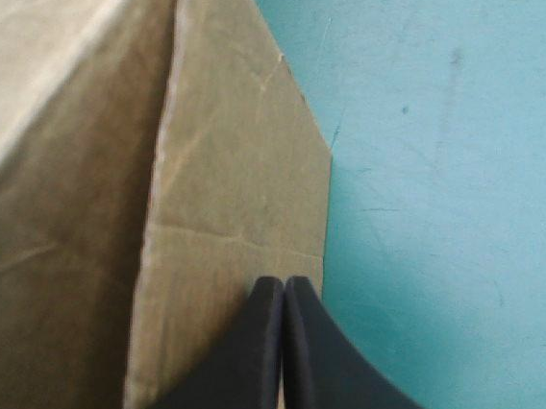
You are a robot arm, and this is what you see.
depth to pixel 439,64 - 24.6 centimeters
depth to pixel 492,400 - 22.0 centimeters
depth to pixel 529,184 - 22.9 centimeters
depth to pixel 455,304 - 22.9 centimeters
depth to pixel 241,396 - 7.1 centimeters
